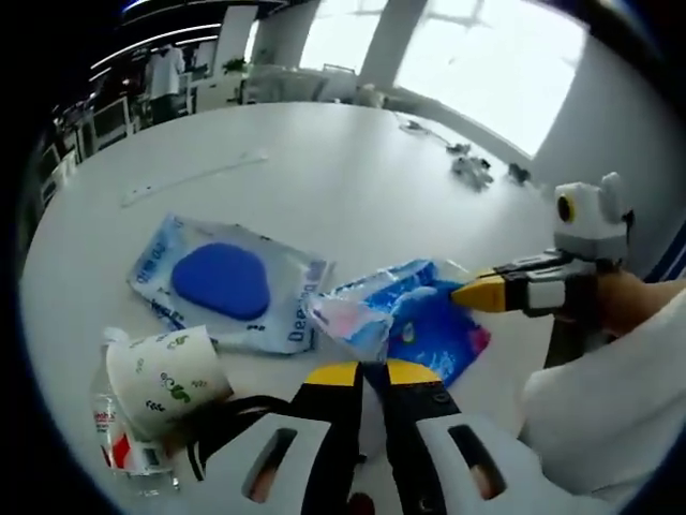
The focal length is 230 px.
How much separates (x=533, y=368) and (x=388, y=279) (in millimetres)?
248

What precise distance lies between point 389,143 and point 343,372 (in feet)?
2.250

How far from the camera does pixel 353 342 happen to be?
114 mm

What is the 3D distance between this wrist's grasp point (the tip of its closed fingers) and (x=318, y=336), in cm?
7.5

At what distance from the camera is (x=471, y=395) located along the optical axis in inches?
7.26

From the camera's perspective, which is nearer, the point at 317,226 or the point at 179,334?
the point at 179,334

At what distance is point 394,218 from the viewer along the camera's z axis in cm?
34.4

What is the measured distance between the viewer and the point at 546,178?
137.8 centimetres

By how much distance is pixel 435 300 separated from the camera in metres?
0.173

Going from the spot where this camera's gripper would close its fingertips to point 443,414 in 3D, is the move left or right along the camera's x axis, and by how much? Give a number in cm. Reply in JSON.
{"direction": "right", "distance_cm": 2.9}

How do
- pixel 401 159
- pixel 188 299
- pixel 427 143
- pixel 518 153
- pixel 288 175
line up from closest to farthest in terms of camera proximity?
pixel 188 299 < pixel 288 175 < pixel 401 159 < pixel 427 143 < pixel 518 153

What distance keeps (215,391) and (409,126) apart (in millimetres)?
1173

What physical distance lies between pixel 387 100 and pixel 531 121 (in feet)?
4.453

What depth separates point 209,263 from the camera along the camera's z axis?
7.37 inches

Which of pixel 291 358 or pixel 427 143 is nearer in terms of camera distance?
pixel 291 358

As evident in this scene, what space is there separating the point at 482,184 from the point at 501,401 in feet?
2.035

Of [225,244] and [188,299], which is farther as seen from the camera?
[225,244]

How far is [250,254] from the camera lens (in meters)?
0.211

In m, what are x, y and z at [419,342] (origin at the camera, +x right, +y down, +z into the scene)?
(0.038, 0.055, 0.152)

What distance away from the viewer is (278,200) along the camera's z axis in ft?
0.980

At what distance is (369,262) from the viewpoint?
0.267m

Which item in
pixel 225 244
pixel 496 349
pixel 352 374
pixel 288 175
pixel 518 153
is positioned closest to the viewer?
pixel 352 374

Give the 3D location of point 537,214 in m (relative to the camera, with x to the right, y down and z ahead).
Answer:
(0.698, -0.206, 0.713)

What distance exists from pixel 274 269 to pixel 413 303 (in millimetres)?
138

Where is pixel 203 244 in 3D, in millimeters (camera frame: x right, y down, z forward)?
(-175, -23, 200)

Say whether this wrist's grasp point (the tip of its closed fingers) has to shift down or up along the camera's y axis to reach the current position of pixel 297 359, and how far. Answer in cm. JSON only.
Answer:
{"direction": "down", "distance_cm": 2.8}

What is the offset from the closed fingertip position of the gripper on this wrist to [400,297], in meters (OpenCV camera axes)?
(0.028, -0.026, 0.040)
